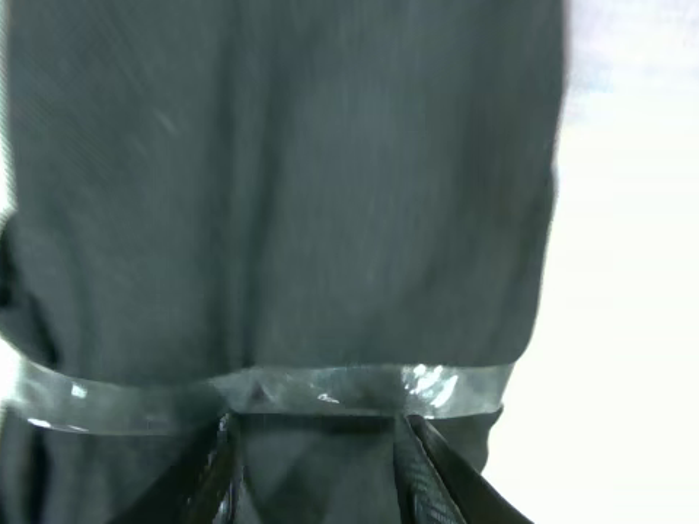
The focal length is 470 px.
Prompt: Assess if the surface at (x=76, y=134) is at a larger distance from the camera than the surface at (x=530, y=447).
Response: No

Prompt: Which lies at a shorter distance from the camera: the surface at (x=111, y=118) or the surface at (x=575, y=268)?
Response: The surface at (x=111, y=118)

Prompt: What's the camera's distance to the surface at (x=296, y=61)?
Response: 0.16 meters

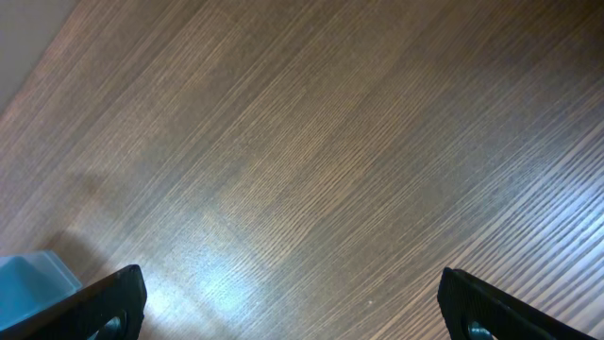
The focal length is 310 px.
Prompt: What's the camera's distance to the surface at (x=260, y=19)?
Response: 0.32 meters

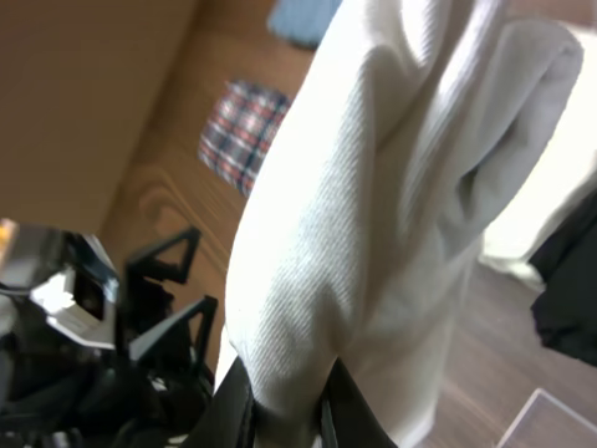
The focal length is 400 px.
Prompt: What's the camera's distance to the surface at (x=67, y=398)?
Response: 0.35 meters

